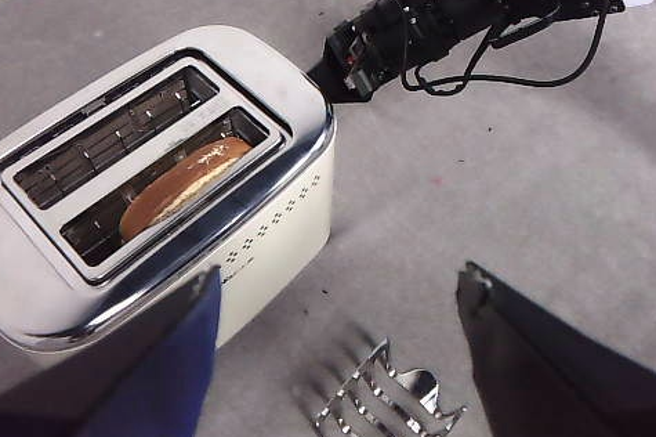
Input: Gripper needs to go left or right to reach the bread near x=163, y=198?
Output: Left
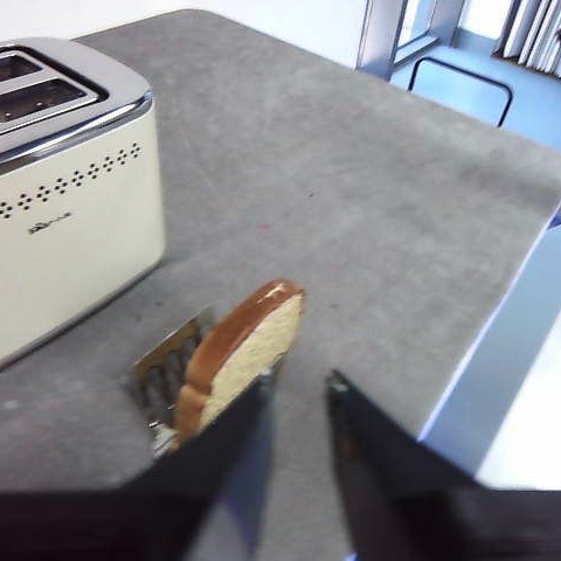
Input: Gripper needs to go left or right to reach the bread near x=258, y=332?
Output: Left
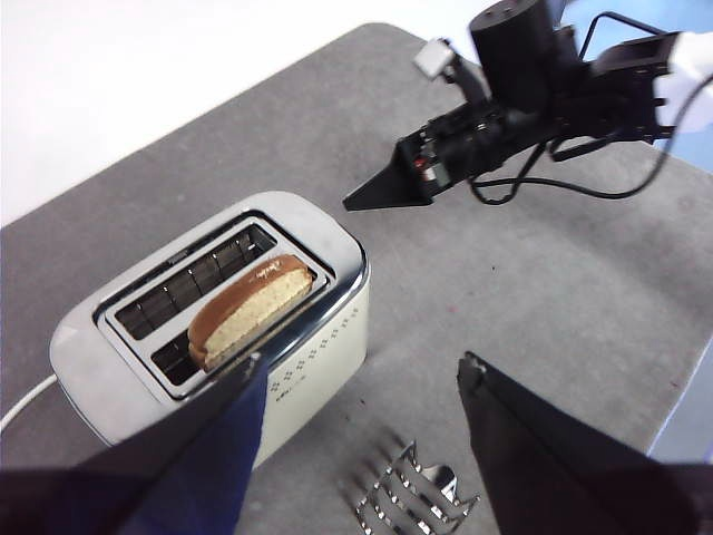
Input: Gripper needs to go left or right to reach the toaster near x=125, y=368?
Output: Left
